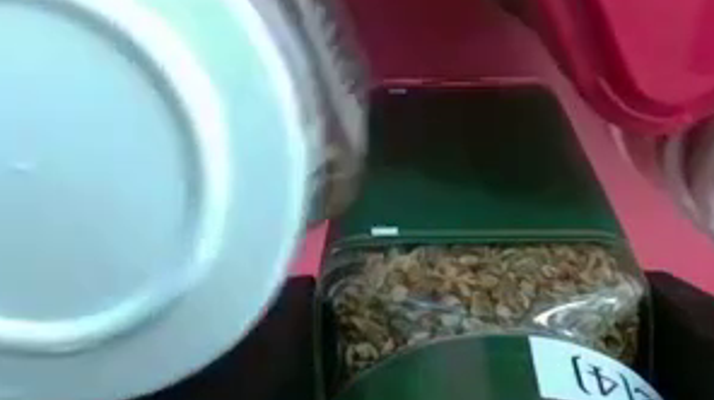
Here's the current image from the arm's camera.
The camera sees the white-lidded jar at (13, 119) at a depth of 64 millimetres.
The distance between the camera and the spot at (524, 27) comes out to 168 millimetres.
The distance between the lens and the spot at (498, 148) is 119 millimetres.
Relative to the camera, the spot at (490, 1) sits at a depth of 166 millimetres.
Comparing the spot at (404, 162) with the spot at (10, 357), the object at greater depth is the spot at (404, 162).
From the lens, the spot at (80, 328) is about 70 millimetres away.
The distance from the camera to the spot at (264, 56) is 62 millimetres.
